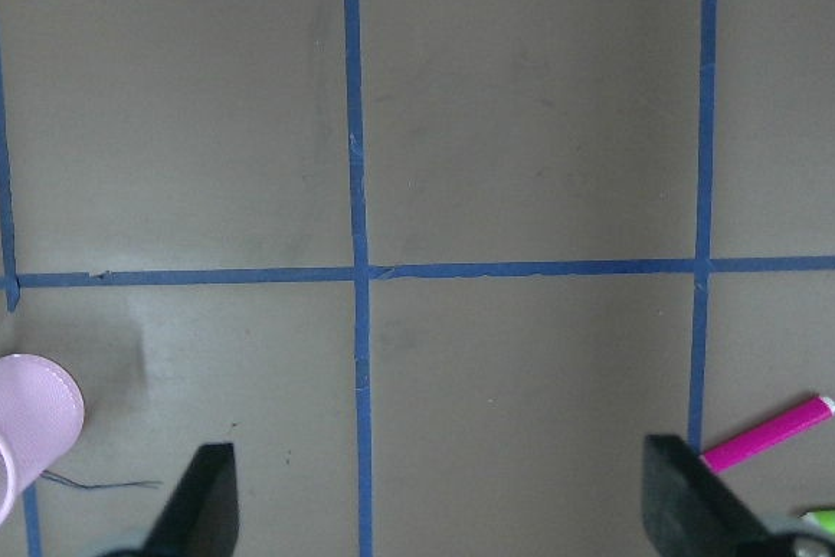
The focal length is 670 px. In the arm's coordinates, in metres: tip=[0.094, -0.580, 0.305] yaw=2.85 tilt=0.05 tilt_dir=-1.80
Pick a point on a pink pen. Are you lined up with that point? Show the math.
Pink pen: pixel (819, 408)
Where the gripper would land: (406, 269)
Gap right in the picture: about 0.289 m
Gap up in the picture: about -0.105 m
Picture right, in the arm's axes = (cos(yaw), sin(yaw)) = (cos(2.85), sin(2.85)) = (-0.958, 0.287)
Picture up, in the arm's axes = (-sin(yaw), cos(yaw)) = (-0.287, -0.958)
Move = gap right * picture right + gap up * picture up = 0.289 * (-0.958, 0.287) + (-0.105) * (-0.287, -0.958) = (-0.247, 0.184) m
Target = tip + move = (0.094, -0.580) + (-0.247, 0.184) = (-0.153, -0.396) m
Distance to move = sqrt((-0.247)^2 + 0.184^2) = 0.308 m
Lined up (within 0.02 m)? 0.308 >= 0.02, so no
